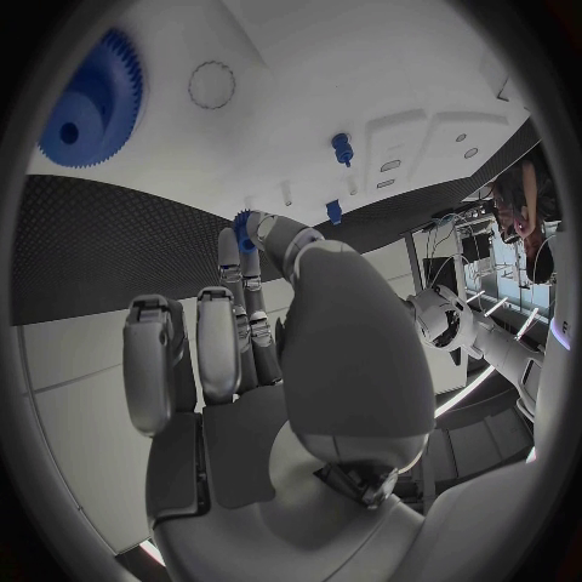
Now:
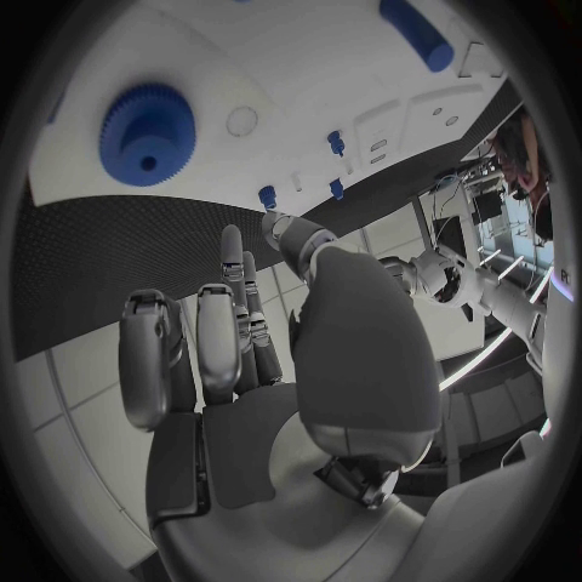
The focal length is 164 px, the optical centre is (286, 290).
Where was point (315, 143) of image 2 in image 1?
[316, 145]
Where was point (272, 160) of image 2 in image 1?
[256, 157]
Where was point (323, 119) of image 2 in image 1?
[329, 110]
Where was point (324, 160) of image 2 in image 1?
[323, 173]
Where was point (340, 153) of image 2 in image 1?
[346, 162]
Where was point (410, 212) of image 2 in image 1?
[402, 248]
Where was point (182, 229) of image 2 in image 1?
[145, 231]
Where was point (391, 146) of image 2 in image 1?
[403, 170]
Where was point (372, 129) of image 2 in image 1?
[389, 141]
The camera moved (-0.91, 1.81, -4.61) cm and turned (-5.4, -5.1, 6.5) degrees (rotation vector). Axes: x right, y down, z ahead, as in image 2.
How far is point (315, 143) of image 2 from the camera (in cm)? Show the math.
Same point in image 1: (316, 145)
Lens distortion: too large to triangulate
Depth by eye ≈ 14.7 cm
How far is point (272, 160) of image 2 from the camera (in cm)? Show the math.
Same point in image 1: (256, 157)
Lens distortion: too large to triangulate
Depth by eye ≈ 15.1 cm
